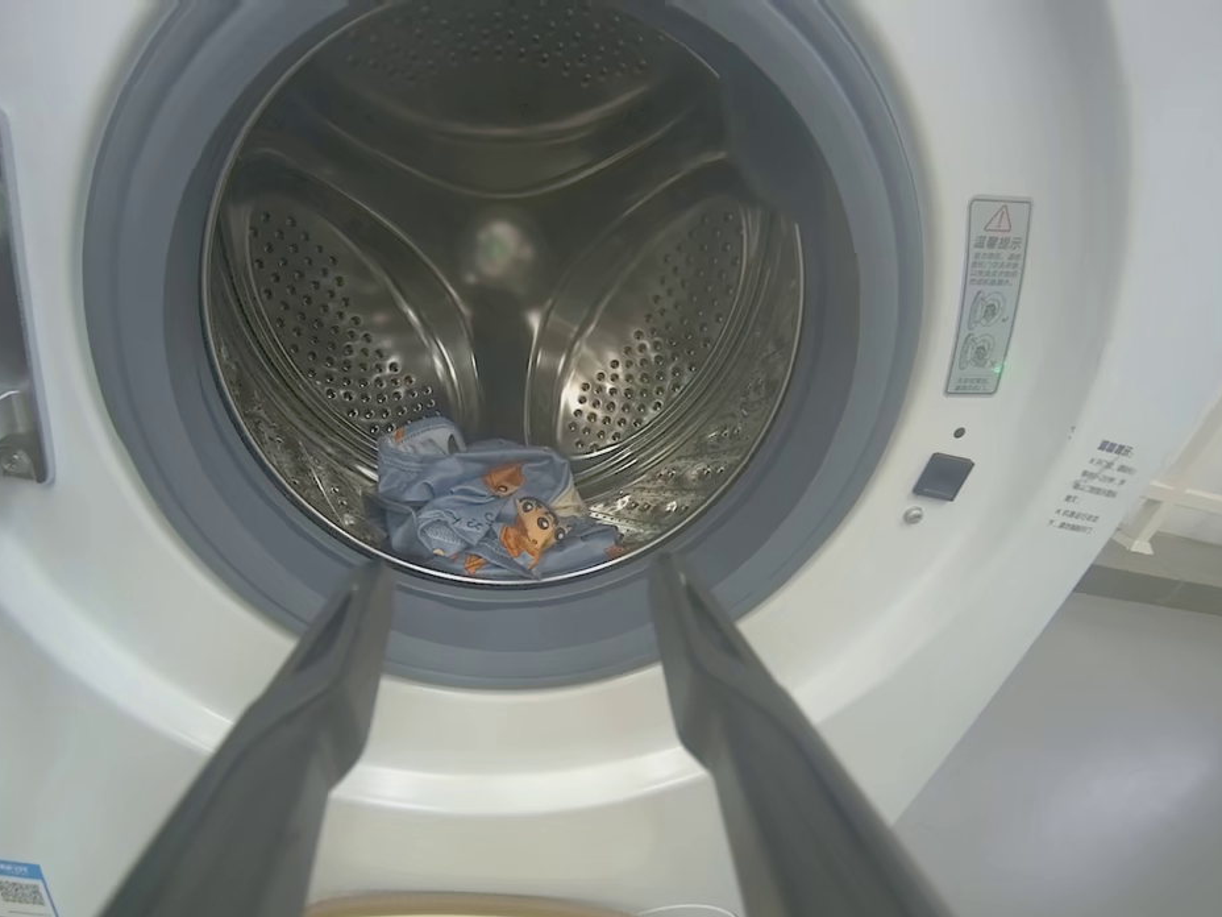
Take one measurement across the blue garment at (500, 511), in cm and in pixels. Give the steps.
Physical size: about 16.8 cm
Opposite edges: (378, 476), (618, 546)
Size in the image = sqrt((618 - 378)^2 + (546 - 476)^2) = 250 px
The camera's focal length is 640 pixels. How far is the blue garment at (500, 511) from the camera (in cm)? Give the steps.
Depth = focal length * physical size / size in the image = 640 * 16.8 / 250 = 43.0 cm
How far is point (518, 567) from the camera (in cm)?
39.7
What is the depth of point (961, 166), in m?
0.233
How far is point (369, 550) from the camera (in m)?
0.390
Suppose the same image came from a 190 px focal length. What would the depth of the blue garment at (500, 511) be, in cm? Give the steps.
Depth = focal length * physical size / size in the image = 190 * 16.8 / 250 = 12.8 cm
